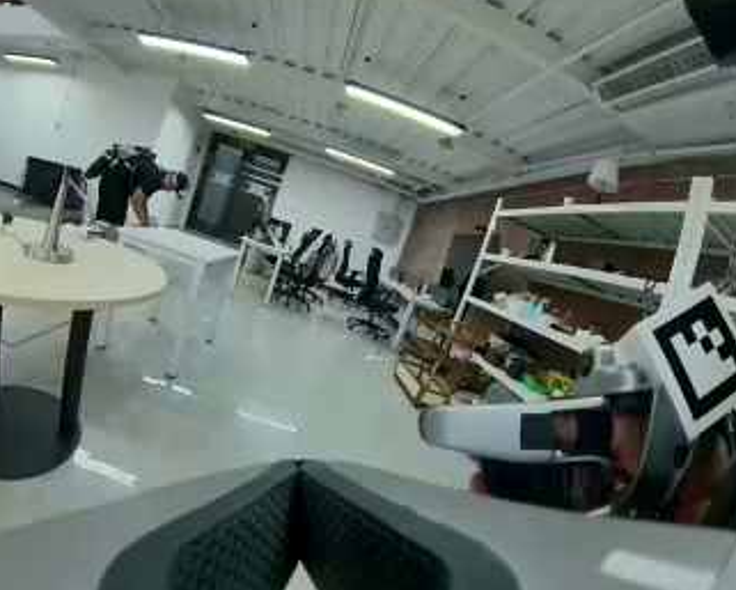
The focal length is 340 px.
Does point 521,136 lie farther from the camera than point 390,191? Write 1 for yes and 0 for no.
0

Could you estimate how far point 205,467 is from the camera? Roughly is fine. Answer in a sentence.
The photo places point 205,467 at a depth of 4 feet.

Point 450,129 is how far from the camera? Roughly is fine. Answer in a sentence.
Point 450,129 has a depth from the camera of 11 feet.

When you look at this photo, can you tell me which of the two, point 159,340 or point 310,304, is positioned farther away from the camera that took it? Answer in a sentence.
Ranking point 159,340 and point 310,304 by depth, the farther comes out as point 310,304.

